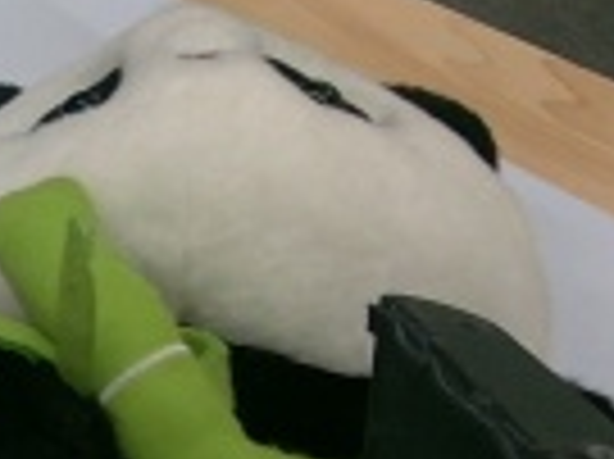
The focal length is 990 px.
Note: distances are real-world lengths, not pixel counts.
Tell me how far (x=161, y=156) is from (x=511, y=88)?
0.792 ft

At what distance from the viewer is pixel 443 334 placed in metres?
0.09

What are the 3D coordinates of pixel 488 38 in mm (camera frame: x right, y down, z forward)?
(66, -72, 407)

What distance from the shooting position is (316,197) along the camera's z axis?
17.4 cm

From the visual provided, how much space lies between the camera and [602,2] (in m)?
1.50

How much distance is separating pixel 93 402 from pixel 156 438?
0.038ft

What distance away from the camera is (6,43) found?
348 mm

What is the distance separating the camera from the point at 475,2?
1.47 meters

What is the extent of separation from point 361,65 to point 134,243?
0.24m

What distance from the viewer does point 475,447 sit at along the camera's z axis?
3.18 inches

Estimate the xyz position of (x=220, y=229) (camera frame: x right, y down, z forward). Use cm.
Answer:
(-1.5, 0.0, 16.8)

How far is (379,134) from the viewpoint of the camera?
193 mm

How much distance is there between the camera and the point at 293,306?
170 millimetres

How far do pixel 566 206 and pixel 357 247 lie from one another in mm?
161

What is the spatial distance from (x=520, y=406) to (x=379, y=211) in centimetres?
10.1

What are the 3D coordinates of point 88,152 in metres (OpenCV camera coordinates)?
(-0.038, -0.014, 0.172)

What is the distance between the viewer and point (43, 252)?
0.520ft
